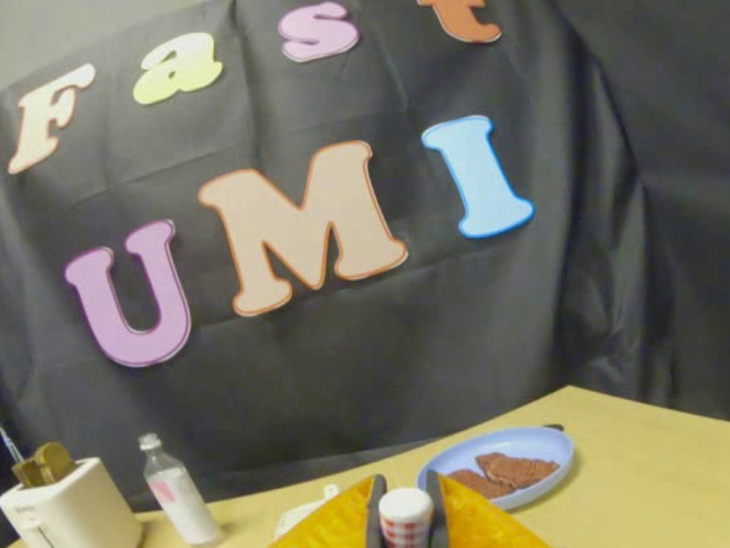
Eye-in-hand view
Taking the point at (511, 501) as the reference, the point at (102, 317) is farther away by 44.1 centimetres.
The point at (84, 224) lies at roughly 84.5 centimetres from the camera.
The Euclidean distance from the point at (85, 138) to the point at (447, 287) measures 99.7 centimetres.
